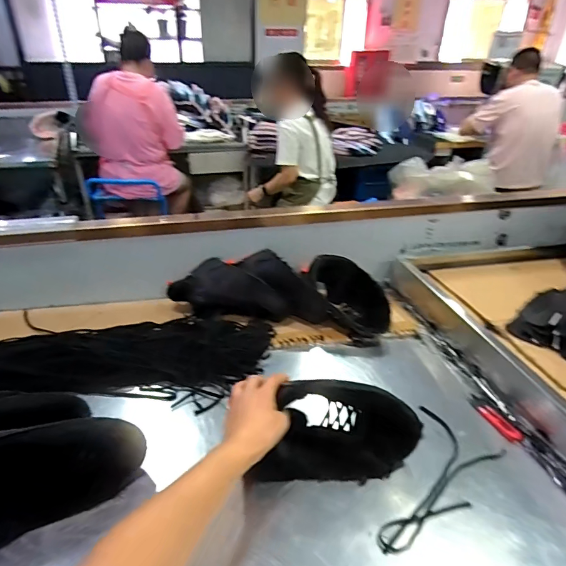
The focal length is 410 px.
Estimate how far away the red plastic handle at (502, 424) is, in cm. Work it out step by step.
Endpoints: (478, 405), (521, 442)
Actual size ≈ 8.6 cm
Size in the image = √((521 - 478)² + (442 - 405)²) = 57 px
Depth = focal length · actual size / size in the image = 410 · 8.6 / 57 = 61.9 cm
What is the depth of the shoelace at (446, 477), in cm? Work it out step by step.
Endpoints: (451, 428), (383, 553)
Actual size ≈ 18.8 cm
Size in the image = √((451 - 383)² + (553 - 428)²) = 142 px
Depth = focal length · actual size / size in the image = 410 · 18.8 / 142 = 54.3 cm
